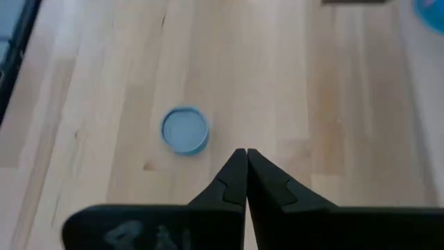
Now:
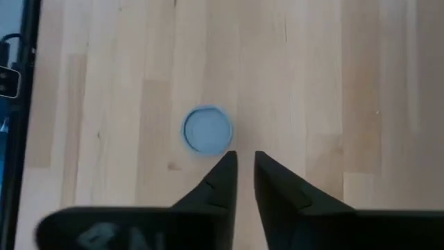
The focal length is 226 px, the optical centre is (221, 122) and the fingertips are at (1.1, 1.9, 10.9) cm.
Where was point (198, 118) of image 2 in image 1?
[176, 118]
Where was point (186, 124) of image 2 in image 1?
[165, 124]
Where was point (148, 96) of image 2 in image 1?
[130, 98]
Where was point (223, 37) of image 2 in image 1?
[204, 52]
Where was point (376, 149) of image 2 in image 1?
[339, 153]
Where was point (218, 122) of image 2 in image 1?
[195, 123]
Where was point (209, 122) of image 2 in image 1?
[186, 122]
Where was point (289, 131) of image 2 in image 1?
[260, 136]
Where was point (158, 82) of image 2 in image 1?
[140, 87]
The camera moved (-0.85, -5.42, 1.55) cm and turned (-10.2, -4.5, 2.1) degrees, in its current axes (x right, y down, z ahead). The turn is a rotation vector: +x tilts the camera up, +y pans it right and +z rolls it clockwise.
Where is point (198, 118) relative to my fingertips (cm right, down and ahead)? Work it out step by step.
Match in image 1: (176, 118)
Lens distortion: small
Without the rotation = (176, 118) rotated by (10.2, 4.5, -2.1) degrees = (193, 79)
Shift in y = 79 − 118 = -39 px
Pixels from centre = 79 − 122 = -43 px
Depth = (focal length × move down − pixels from centre × move ahead) / shift = (226 × (-5.42) − (-43) × 1.55) / (-39) = (-1224.92 − (-66.65)) / (-39) = -1158.27 / (-39) = 29.7 cm
Right of the camera = (x − centre x) × depth / focal length = (198 − 221) × 29.7 / 226 = -3.0 cm
Down from the camera = (y − centre y) × depth / focal length = (118 − 122) × 29.7 / 226 = -0.5 cm
From the fingertips = (right, down, depth) − fingertips = (-3.0, -0.5, 29.7) − (1.1, 1.9, 10.9) = (-4.1, -2.4, 18.8) cm
Is that point where the fingertips would close? no
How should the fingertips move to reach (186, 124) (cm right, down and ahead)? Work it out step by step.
Match in image 1: (165, 124)
Lens distortion: small
Without the rotation = (165, 124) rotated by (10.2, 4.5, -2.1) degrees = (182, 85)
Shift in y = 85 − 124 = -39 px
Pixels from centre = 85 − 122 = -37 px
Depth = (focal length × move down − pixels from centre × move ahead) / shift = (226 × (-5.42) − (-37) × 1.55) / (-39) = (-1224.92 − (-57.35)) / (-39) = -1167.57 / (-39) = 29.9 cm
Right of the camera = (x − centre x) × depth / focal length = (186 − 221) × 29.9 / 226 = -4.6 cm
Down from the camera = (y − centre y) × depth / focal length = (124 − 122) × 29.9 / 226 = 0.3 cm
From the fingertips = (right, down, depth) − fingertips = (-4.6, 0.3, 29.9) − (1.1, 1.9, 10.9) = (-5.7, -1.6, 19.0) cm
Is that point where the fingertips would close? no
